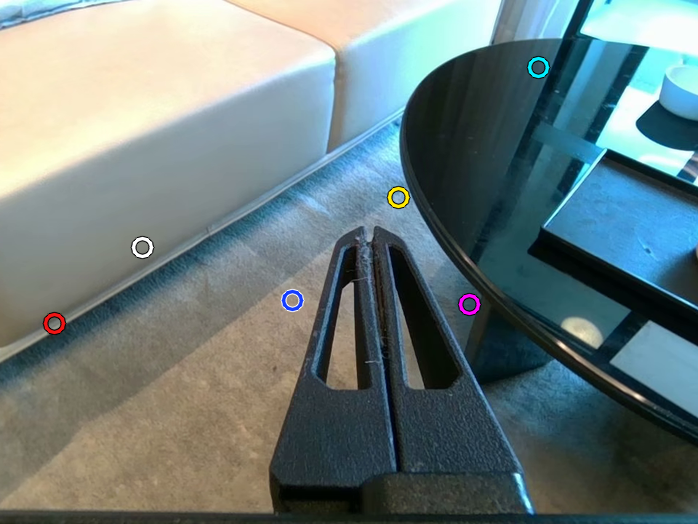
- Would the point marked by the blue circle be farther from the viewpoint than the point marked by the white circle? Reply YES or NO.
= YES
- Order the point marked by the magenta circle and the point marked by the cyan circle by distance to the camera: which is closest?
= point marked by the cyan circle
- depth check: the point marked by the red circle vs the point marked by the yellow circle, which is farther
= point marked by the yellow circle
